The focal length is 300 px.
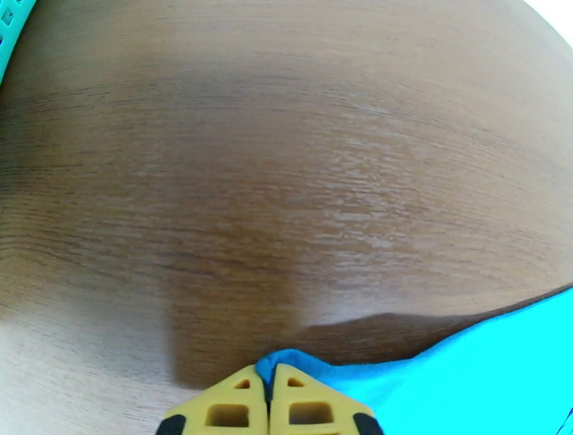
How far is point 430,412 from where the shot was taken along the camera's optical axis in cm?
9.3

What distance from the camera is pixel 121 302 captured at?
0.277 ft

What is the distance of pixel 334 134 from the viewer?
8.6cm

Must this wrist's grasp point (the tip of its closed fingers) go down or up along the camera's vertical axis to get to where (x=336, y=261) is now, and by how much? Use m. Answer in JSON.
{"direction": "up", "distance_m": 0.038}

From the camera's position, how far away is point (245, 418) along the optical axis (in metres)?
0.07

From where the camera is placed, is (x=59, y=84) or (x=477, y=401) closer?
(x=59, y=84)

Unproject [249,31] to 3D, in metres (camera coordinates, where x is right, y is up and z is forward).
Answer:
(-0.007, 0.061, 0.080)

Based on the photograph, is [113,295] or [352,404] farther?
[113,295]

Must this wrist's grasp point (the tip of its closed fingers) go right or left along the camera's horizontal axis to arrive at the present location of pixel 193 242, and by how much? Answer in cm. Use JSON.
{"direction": "left", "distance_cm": 2.5}

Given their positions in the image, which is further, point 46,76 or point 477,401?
point 477,401

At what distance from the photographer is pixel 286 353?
0.291ft

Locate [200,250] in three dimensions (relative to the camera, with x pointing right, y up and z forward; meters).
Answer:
(-0.021, -0.007, 0.085)

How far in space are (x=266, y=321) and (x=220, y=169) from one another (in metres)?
0.05

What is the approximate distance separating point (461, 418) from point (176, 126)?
0.17 metres

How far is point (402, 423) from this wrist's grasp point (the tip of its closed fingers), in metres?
0.06

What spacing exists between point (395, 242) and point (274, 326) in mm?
46

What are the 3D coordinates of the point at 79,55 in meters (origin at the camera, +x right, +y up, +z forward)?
(-0.069, 0.060, 0.075)

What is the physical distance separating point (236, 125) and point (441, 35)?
91 mm

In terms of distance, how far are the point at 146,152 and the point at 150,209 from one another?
0.056 feet

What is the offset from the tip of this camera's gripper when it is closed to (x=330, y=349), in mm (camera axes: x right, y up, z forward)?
(16, 8, 2)

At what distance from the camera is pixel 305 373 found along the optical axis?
0.266 ft

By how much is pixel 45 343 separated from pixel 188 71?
0.11 meters

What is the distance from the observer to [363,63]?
8.4 centimetres

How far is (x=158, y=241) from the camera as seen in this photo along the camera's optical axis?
0.08 meters

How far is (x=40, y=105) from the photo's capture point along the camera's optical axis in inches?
2.96
